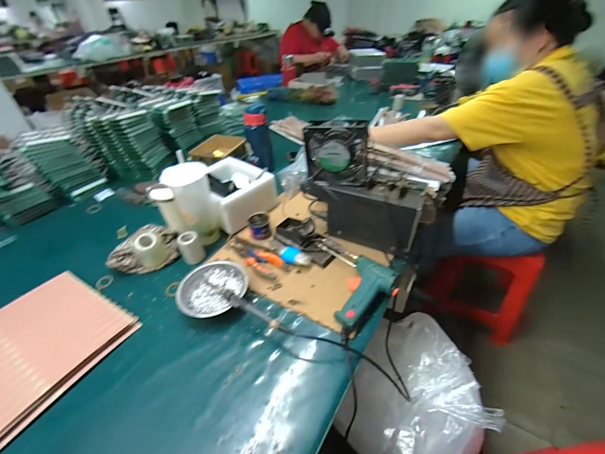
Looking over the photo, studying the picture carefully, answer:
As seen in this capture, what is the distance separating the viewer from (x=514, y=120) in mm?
802

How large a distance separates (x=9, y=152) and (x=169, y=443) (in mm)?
904

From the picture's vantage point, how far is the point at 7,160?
0.741m

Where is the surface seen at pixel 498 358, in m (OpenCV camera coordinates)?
(0.801, 0.537, 1.156)

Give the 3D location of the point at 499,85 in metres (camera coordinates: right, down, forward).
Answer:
(0.543, -0.389, 0.780)

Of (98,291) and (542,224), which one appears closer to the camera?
(98,291)

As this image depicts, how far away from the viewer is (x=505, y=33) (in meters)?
0.825

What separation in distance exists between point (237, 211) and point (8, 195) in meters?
0.609

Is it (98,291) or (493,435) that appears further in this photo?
(493,435)

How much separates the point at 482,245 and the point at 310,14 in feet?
7.092

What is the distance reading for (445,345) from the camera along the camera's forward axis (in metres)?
0.643

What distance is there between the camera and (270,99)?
1.710 meters

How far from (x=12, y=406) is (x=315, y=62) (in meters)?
2.319

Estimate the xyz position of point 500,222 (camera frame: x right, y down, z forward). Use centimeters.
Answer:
(65.6, -1.5, 94.0)

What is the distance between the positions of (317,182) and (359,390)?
43.6cm

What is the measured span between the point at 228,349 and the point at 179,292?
14.7 centimetres

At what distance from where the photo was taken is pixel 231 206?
0.663 m

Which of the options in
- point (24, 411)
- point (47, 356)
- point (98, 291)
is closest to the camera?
point (24, 411)

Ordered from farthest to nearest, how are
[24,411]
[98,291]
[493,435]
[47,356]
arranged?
[493,435] → [98,291] → [47,356] → [24,411]

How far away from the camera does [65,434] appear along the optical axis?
0.381 metres

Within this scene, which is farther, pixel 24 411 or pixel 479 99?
pixel 479 99

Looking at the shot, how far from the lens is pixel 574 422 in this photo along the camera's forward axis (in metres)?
1.000

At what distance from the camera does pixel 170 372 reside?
446 millimetres
